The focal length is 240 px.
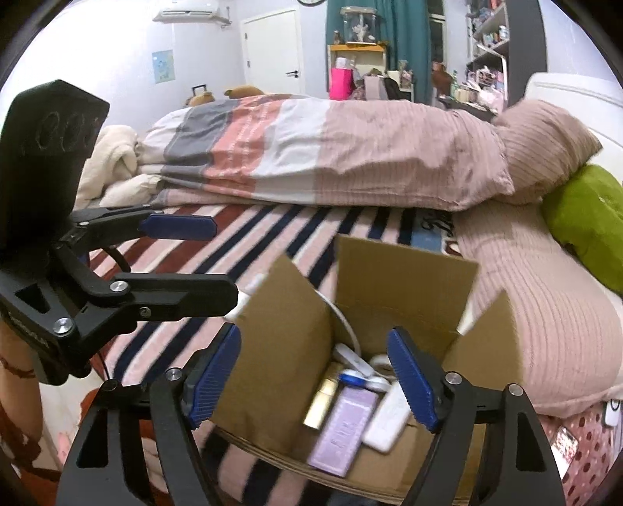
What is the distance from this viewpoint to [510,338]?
11.2 cm

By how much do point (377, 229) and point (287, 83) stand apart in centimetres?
305.7

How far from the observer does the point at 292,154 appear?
521 mm

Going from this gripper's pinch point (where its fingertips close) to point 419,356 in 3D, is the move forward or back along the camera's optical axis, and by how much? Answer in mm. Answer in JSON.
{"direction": "back", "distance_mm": 45}

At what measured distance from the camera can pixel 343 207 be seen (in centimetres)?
58.6

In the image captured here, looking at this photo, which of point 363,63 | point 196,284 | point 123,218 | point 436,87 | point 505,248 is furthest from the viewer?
point 363,63

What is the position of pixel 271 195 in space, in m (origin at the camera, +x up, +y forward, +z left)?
(0.172, 0.564, 0.095)

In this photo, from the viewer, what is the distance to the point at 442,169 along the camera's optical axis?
1.293ft

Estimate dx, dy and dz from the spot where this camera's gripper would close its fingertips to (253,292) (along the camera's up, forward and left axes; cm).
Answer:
(1.7, 4.4, 4.3)

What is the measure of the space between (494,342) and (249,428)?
19.0cm

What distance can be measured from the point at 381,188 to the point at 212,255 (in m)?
0.375

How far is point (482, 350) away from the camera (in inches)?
5.56

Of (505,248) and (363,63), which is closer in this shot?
(505,248)

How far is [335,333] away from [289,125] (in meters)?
0.528

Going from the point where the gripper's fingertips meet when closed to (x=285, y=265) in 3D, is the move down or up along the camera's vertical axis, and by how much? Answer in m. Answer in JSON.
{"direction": "up", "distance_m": 0.036}

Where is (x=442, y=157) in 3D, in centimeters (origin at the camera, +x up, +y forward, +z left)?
(21.3, 38.6, -26.1)

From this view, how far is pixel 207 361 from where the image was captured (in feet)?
0.263

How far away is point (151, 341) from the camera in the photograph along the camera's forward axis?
312 mm

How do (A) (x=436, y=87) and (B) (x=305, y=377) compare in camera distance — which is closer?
(B) (x=305, y=377)

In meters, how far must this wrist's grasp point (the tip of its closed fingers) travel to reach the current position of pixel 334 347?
0.153

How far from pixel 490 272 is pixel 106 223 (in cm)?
47.9

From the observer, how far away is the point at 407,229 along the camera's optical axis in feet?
1.646

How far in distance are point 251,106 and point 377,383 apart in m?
0.768

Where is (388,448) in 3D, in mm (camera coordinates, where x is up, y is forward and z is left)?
(-188, 183, -80)

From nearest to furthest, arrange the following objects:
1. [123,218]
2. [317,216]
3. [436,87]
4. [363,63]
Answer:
1. [123,218]
2. [317,216]
3. [436,87]
4. [363,63]

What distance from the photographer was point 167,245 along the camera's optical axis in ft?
1.622

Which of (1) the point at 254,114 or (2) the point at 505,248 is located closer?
(2) the point at 505,248
